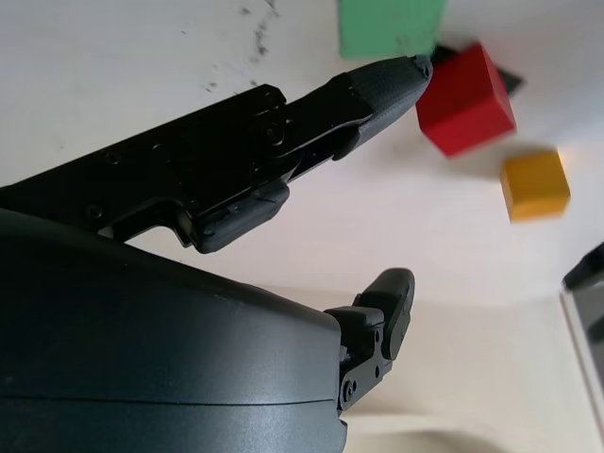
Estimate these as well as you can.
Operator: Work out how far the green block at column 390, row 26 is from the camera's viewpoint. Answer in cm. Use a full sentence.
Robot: Seen from the camera, the green block at column 390, row 26 lies at a depth of 18 centimetres.
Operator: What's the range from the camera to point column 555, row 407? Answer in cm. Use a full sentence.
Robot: Seen from the camera, point column 555, row 407 lies at a depth of 92 centimetres.
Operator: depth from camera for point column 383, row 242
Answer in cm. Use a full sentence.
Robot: The range from the camera to point column 383, row 242 is 54 centimetres.
